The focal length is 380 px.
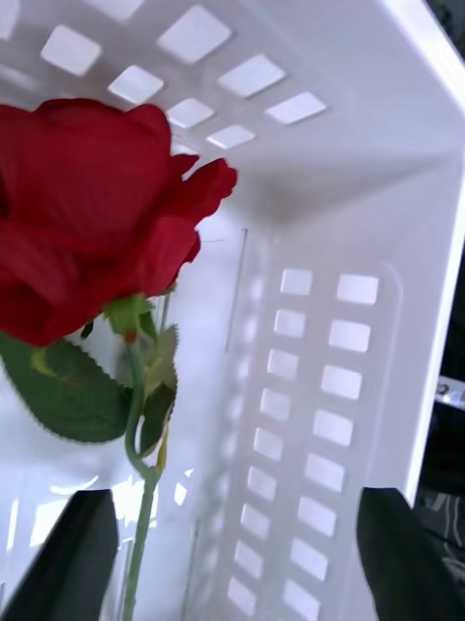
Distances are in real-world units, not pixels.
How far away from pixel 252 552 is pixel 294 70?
0.246 metres

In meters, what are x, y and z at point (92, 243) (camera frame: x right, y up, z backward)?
(-0.037, 0.019, -0.105)

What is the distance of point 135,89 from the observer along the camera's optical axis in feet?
0.472

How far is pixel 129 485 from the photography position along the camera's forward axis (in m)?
0.196

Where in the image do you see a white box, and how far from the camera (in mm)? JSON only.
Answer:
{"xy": [387, 174], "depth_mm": 182}

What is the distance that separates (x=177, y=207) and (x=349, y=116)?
8.6 cm

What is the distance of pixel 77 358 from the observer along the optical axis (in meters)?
0.146

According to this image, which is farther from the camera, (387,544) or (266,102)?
(266,102)

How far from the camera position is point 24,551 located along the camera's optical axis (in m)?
0.169

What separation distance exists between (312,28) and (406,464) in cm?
17.8

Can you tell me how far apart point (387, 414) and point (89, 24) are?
195 millimetres

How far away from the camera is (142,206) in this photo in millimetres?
110

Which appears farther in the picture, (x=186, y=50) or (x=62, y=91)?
(x=62, y=91)

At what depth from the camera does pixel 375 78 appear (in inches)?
5.01

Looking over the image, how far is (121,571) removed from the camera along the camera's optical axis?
0.660 feet

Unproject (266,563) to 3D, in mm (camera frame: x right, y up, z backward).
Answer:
(23, -146, -220)

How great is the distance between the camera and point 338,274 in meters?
0.208

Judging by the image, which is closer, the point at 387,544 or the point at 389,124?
the point at 387,544
